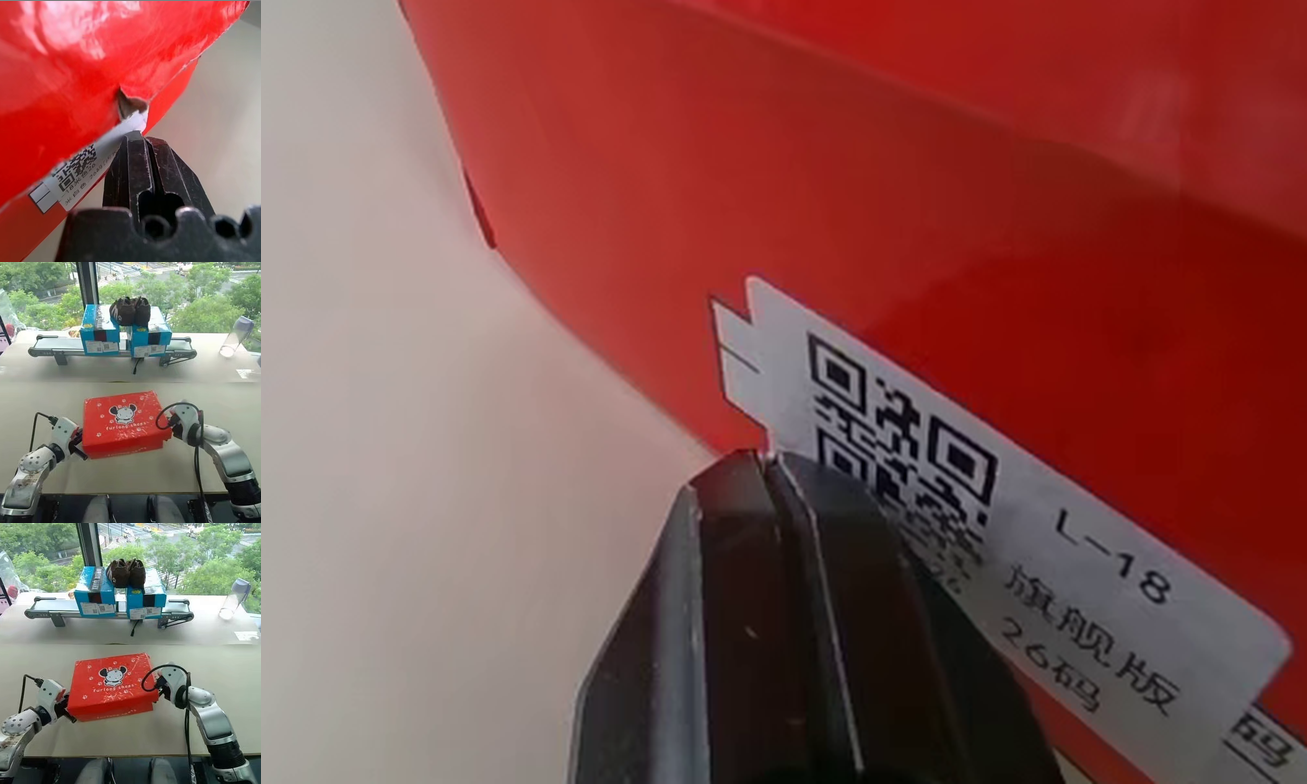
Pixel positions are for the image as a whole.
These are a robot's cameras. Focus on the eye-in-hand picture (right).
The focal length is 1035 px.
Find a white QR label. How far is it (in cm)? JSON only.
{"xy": [1072, 592], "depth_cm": 8.1}
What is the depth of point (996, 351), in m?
0.071
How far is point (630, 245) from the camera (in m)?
0.106
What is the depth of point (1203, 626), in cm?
7.2
